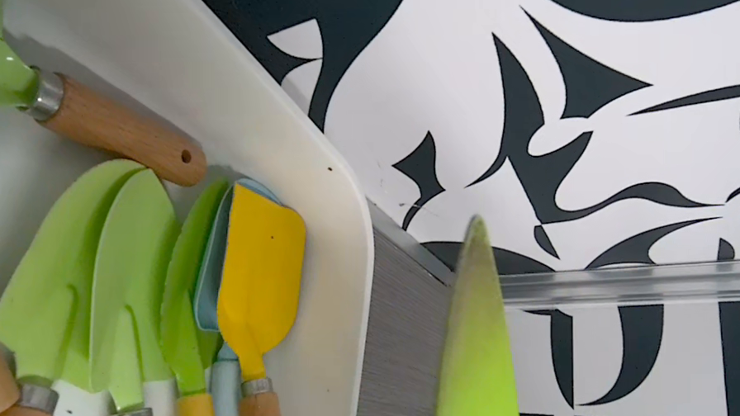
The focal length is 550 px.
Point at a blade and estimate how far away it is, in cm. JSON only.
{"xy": [45, 308], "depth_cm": 21.1}
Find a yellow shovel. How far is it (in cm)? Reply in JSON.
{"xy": [259, 290], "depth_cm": 30.8}
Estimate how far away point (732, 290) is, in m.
0.635
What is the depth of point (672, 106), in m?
0.396
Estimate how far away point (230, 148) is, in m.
0.308
